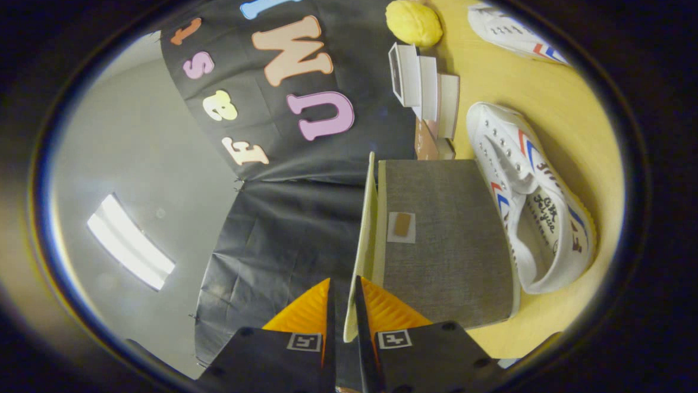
Is the separation between the spot at (422, 208) and the camera under 0.4 m? Yes or no? yes
What's the camera's distance to the spot at (304, 181)? I need it in metres. 1.315
How far apart are the spot at (453, 195) and the spot at (316, 131) in real space, point to point? I need it in metres. 0.929
What's the depth to the spot at (376, 66)? I need it in metres. 0.628
How far does the spot at (316, 131) lie from the point of view of this shot? I need it in metres. 0.998
I need to know which of the spot at (181, 246) and the spot at (398, 230) is farther from the camera. spot at (181, 246)
Distance of the spot at (453, 195) from the lens? I need it in metres. 0.216
